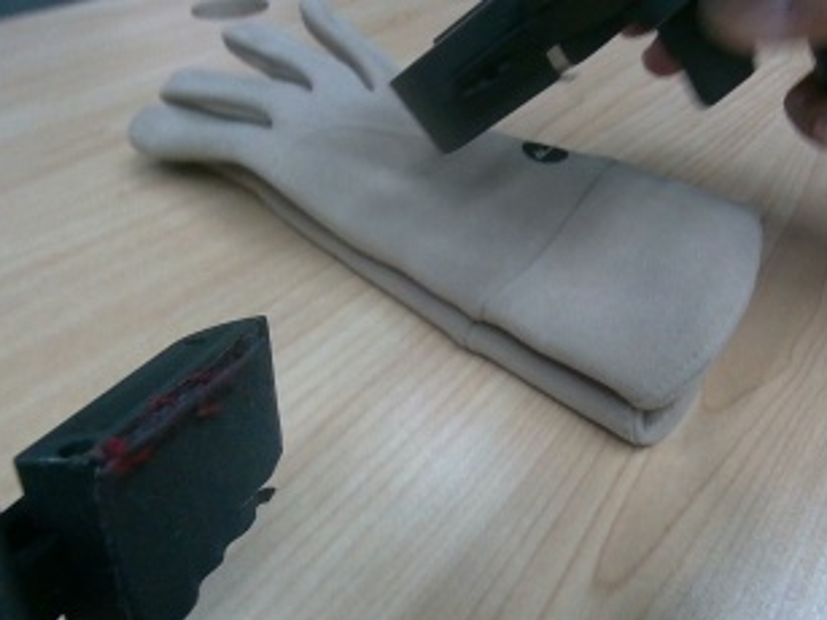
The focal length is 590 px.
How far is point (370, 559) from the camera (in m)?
0.126
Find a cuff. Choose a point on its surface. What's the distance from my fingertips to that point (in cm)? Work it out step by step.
Where the fingertips would meet: at (554, 357), depth ≈ 11.2 cm
Cuff: at (631, 284), depth ≈ 16.2 cm
Forward = object depth - fingertip depth = 16.2 - 11.2 = 5.0 cm
Right of the fingertips ≈ 2.6 cm
Down from the fingertips ≈ -1.7 cm
Straight-line distance = √(forward² + right² + down²) = √(5.0² + 2.6² + (-1.7)²) = 5.9 cm
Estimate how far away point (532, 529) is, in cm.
13.2
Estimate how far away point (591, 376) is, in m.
0.154
